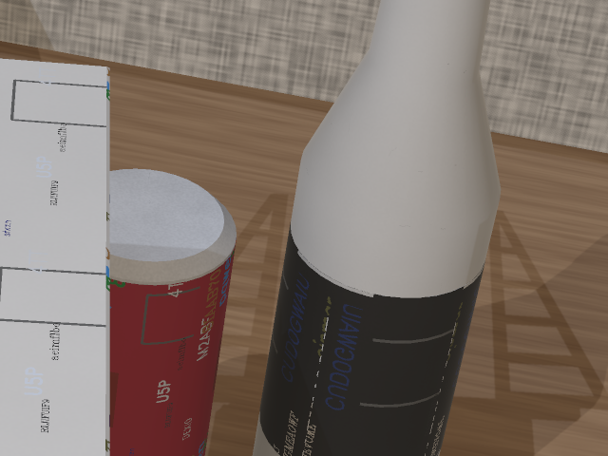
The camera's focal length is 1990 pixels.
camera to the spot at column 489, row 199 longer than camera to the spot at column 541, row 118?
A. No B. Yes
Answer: A
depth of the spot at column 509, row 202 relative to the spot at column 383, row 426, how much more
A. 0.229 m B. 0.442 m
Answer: A
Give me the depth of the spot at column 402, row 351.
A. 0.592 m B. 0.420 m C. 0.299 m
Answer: A
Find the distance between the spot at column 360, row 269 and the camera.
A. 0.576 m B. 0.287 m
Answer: A
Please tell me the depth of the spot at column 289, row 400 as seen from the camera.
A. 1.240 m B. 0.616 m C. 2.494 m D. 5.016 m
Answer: B
